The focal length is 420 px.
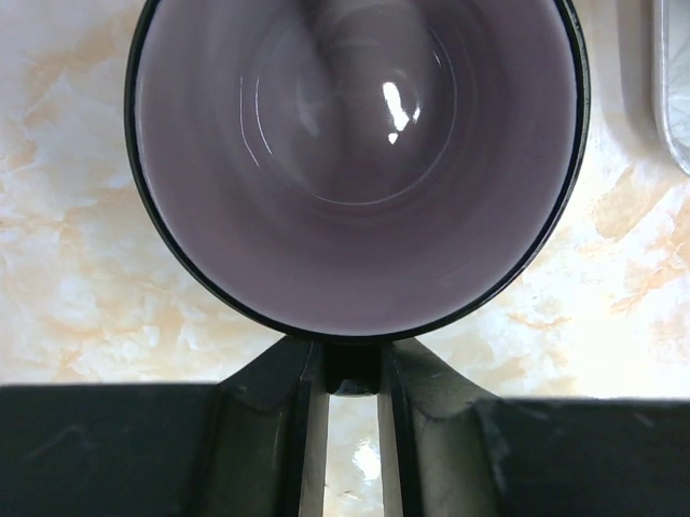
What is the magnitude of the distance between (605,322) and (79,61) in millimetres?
257

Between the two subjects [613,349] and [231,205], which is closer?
[231,205]

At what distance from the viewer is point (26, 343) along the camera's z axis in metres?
0.197

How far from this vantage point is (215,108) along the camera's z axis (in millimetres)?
115

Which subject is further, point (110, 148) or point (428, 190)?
point (110, 148)

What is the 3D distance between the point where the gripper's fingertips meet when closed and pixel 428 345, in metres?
0.078

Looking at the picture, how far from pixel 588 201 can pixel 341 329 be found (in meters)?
0.143

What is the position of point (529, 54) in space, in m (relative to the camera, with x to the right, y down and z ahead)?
(0.038, -0.044, 0.089)

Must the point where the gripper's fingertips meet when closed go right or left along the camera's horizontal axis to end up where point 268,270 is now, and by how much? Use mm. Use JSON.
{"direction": "left", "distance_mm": 21}

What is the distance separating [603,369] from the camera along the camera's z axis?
8.92 inches

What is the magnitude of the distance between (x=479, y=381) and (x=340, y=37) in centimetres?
17.9

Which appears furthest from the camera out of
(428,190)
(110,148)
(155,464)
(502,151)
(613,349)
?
(613,349)

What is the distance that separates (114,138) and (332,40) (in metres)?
0.091

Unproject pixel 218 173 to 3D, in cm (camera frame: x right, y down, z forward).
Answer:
(-3.6, -2.3, 11.4)

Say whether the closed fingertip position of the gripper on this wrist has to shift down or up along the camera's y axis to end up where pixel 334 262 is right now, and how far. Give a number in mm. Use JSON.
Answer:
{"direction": "up", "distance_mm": 18}

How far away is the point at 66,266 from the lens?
0.596ft

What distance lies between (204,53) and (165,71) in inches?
0.68

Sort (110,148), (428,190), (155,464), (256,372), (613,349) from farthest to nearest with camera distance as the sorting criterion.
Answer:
(613,349)
(110,148)
(428,190)
(256,372)
(155,464)

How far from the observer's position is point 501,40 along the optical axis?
9.8 cm

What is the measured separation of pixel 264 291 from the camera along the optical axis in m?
0.100

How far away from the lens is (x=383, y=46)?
0.140 m

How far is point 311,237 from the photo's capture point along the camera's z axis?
0.129 metres

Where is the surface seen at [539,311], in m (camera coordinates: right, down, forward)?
(0.093, 0.026, 0.207)

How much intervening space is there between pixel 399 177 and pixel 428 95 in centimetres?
2.9

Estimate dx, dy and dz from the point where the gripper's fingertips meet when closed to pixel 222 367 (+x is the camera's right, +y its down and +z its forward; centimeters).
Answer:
(-6.5, 3.5, 6.1)

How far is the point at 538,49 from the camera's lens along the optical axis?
0.283 feet
